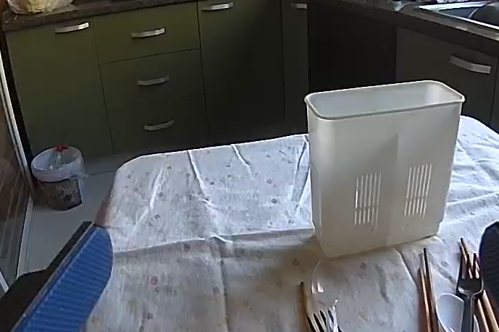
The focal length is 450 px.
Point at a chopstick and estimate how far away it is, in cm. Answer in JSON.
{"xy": [304, 297], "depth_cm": 37.9}
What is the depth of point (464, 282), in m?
0.373
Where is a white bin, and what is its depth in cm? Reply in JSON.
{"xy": [380, 143], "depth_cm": 38.8}
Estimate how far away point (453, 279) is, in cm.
38.9
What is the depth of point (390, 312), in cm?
35.8
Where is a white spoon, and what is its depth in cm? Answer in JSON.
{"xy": [449, 307], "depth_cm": 35.3}
